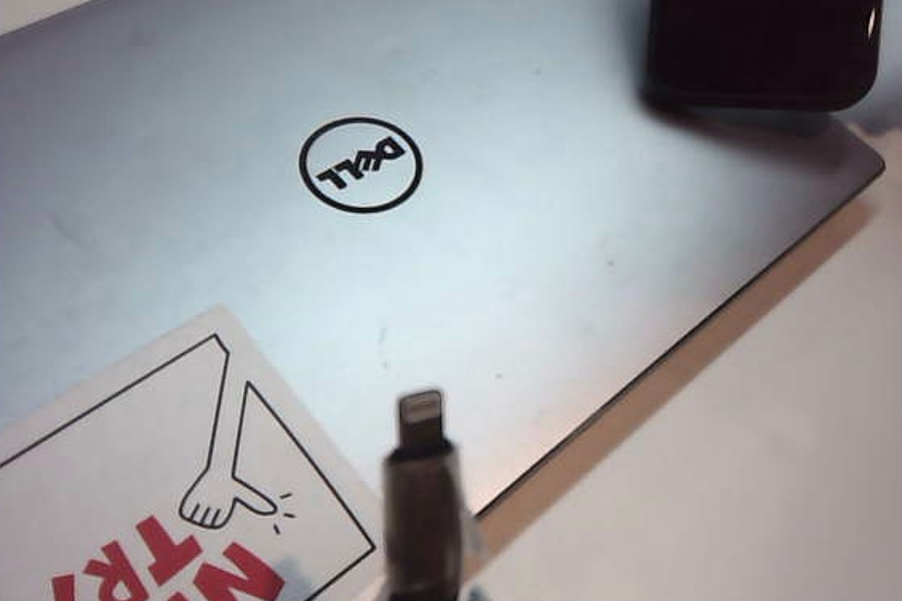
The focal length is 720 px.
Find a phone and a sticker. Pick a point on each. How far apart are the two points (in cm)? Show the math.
Phone: at (757, 24), depth ≈ 25.9 cm
Sticker: at (178, 531), depth ≈ 18.3 cm
Gap in the image plane ≈ 23.4 cm
Depth gap = 25.9 - 18.3 = 7.6 cm
Straight-line distance = sqrt(gap in the image plane^2 + depth gap^2) = sqrt(23.4^2 + 7.6^2) = 24.6 cm
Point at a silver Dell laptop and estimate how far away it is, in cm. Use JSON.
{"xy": [395, 152], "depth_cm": 24.7}
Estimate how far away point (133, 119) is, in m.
0.24
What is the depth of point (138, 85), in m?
0.24
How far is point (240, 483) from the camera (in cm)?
19.0
